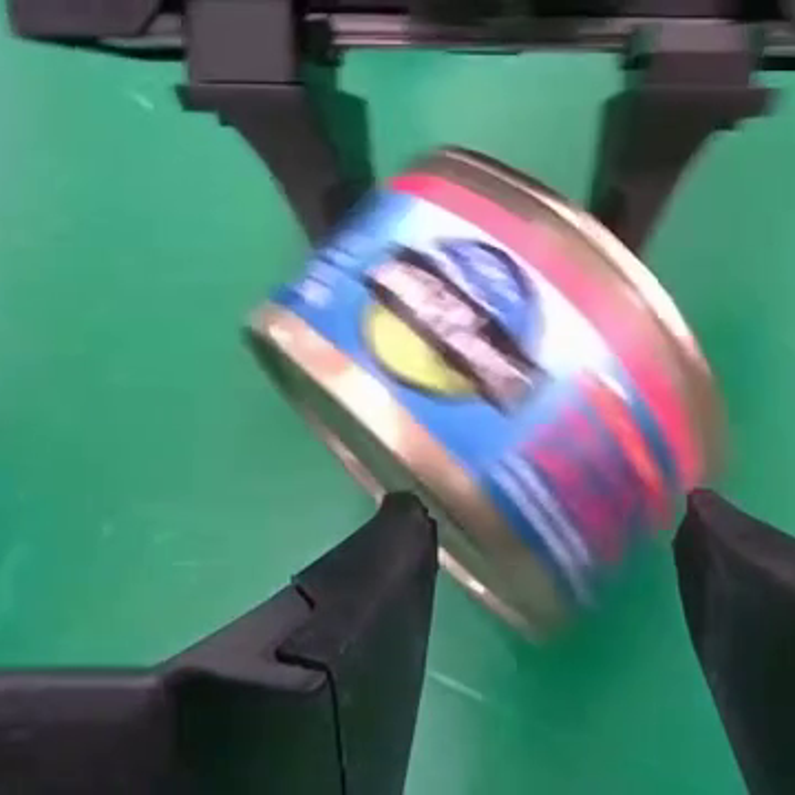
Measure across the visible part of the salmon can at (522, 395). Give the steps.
Physical size ≈ 7.5 cm
Endpoints: (349, 218), (658, 534)
Size in pixels = √((658 - 349)² + (534 - 218)²) = 442 px
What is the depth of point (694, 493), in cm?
10.4
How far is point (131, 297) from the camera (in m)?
0.23
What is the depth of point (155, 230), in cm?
24.2
